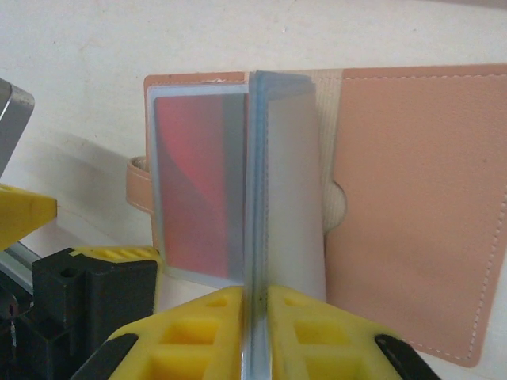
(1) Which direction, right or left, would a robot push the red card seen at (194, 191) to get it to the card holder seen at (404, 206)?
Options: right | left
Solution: right
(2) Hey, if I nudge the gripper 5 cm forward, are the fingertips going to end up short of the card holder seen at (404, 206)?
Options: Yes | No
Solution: No
